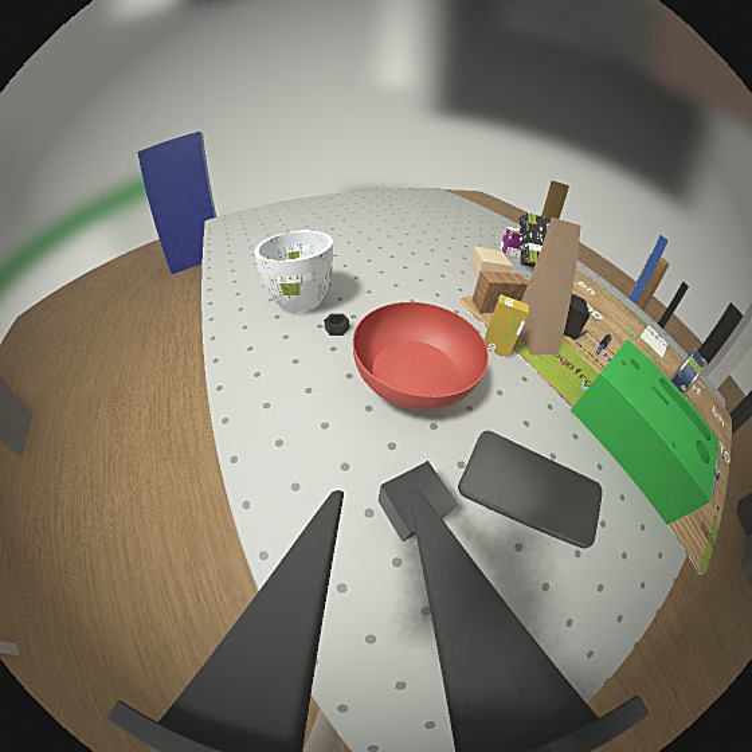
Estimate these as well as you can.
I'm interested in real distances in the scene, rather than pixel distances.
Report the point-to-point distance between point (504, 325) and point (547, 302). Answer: About 0.068 m
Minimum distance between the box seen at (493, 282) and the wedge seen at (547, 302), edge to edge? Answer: About 0.024 m
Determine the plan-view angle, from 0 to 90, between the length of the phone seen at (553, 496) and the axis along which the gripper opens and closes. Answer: About 31 deg
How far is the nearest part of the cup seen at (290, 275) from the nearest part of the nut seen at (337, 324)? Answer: About 0.029 m
